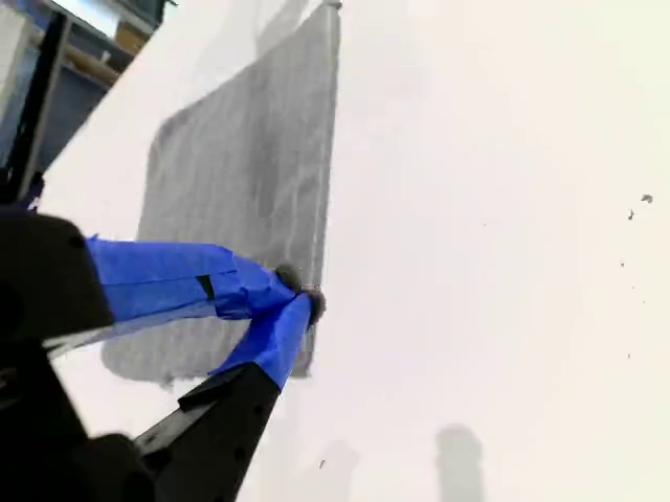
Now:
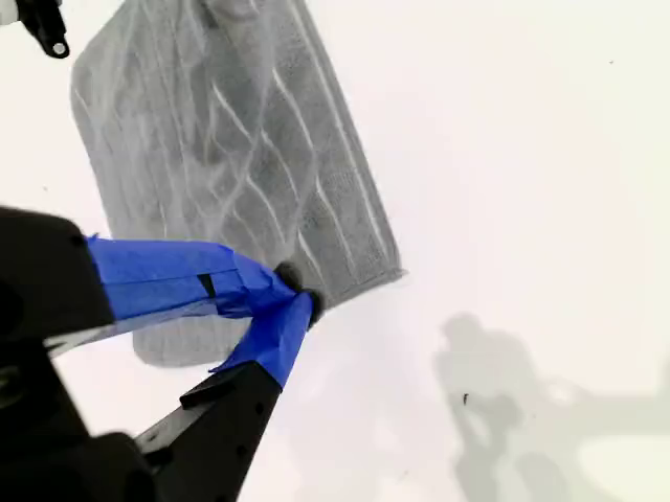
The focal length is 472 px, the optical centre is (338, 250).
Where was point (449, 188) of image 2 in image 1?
[342, 267]
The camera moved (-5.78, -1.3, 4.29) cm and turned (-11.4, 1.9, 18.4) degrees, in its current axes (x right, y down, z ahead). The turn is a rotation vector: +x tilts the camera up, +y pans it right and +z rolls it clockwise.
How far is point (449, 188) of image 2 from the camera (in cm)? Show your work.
Same point in image 1: (342, 267)
Lens distortion: small
Without the rotation = (342, 267) rotated by (11.4, -1.9, -18.4) degrees = (317, 174)
Disparity in x = 317 - 449 = -132 px
Pixels from centre = 317 - 338 = -21 px
Depth = (focal length * move right - pixels from centre * move ahead) / disparity = (472 * (-5.78) - (-21) * 4.29) / (-132) = (-2728.16 - (-90.09)) / (-132) = -2638.07 / (-132) = 20.0 cm
